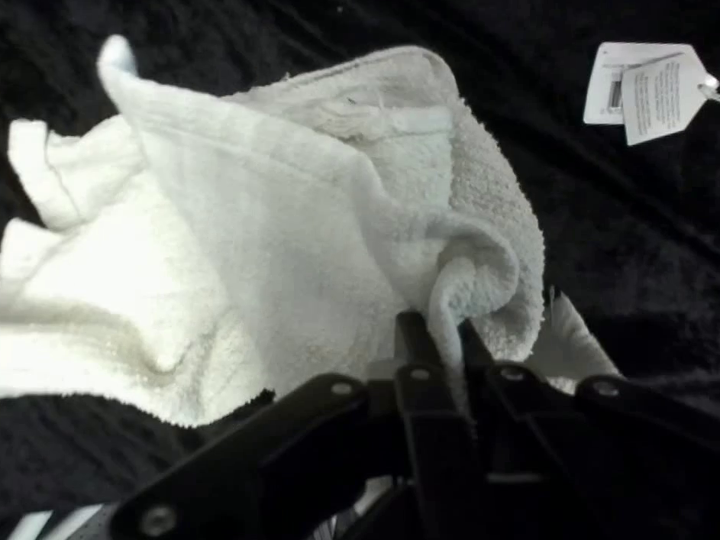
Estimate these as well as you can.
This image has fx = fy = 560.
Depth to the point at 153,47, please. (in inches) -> The point at 153,47 sits about 8.7 inches away.
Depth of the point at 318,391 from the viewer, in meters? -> 0.118 meters from the camera.
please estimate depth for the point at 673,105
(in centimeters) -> Estimated at 24.7 centimeters.
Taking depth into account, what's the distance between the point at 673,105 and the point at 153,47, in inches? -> Best guess: 8.6 inches.
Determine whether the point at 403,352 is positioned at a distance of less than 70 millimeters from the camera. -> no
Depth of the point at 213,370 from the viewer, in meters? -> Maybe 0.220 meters.
